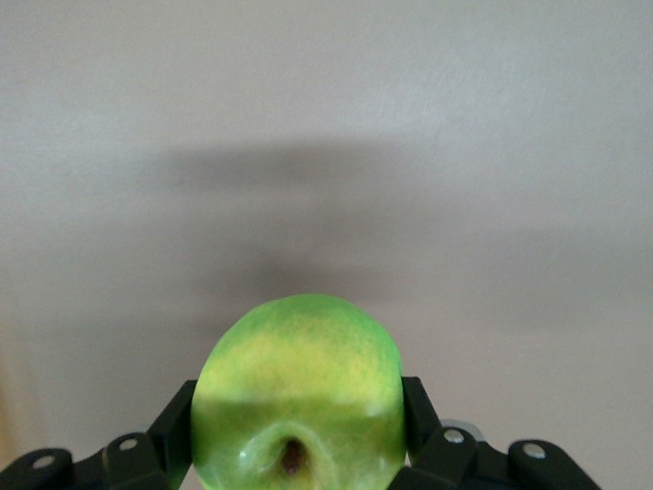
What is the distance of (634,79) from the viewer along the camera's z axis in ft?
0.84

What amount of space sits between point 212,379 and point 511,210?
9.57 inches

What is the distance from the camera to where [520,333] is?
311mm

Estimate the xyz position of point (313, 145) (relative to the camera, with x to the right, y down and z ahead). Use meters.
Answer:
(-0.011, -0.074, 0.288)

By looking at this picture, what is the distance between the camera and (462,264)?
0.986ft

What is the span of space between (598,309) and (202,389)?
300mm

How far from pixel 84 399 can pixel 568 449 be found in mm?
439

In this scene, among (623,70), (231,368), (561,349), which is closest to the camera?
(231,368)

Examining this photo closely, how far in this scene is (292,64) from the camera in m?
0.28

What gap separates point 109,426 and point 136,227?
20.4cm

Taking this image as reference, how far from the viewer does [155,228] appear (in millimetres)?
317

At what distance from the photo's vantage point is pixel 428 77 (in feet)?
0.88

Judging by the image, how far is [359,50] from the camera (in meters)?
0.27

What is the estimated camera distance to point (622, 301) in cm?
29.6

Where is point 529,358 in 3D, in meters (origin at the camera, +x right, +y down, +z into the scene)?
(0.161, 0.090, 0.316)

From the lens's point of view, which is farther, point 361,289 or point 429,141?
point 361,289

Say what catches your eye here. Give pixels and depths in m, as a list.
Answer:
- apple (298, 353): 0.126 m

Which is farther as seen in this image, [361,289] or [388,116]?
[361,289]
